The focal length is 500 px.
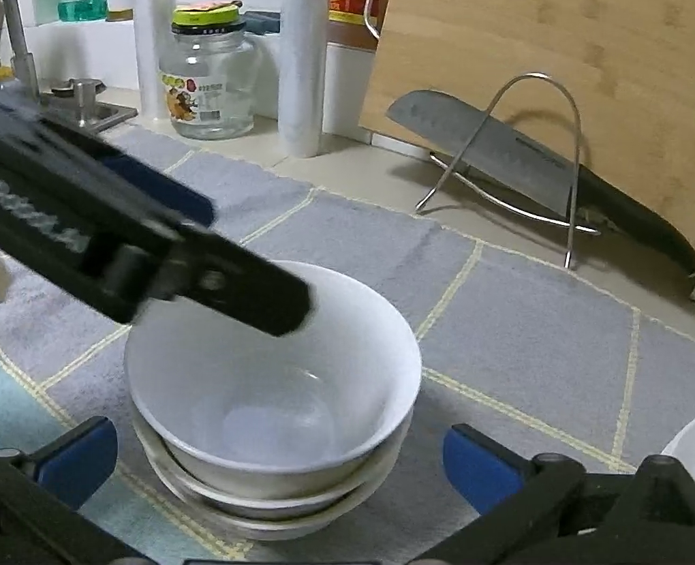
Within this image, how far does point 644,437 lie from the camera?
27.2cm

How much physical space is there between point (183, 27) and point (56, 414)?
0.411 m

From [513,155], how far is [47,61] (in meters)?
0.802

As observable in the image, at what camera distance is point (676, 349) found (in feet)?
1.107

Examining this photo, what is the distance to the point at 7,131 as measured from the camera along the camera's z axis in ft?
0.267

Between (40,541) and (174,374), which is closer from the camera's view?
(40,541)

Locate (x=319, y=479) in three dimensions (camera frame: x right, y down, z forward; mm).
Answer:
(-7, 57, 140)

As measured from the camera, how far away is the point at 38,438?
0.227m

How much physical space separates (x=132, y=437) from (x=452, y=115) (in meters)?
0.342

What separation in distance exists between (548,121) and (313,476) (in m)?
0.354

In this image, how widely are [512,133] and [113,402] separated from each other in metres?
0.350

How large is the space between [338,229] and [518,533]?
0.356 m

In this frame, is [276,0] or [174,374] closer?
[174,374]

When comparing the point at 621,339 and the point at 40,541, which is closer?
the point at 40,541

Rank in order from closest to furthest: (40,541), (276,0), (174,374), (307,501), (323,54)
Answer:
(40,541) < (307,501) < (174,374) < (323,54) < (276,0)

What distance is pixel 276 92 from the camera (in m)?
0.577

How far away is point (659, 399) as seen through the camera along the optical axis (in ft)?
0.974

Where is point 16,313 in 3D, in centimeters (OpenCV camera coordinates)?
(-22.5, 1.9, 29.4)

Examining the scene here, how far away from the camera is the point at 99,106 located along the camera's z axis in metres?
0.606

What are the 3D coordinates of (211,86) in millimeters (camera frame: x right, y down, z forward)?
(-138, -208, 493)

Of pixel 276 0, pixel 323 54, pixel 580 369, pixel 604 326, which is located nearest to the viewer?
pixel 580 369

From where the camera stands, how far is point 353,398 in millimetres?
189

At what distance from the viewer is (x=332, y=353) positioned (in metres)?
0.197
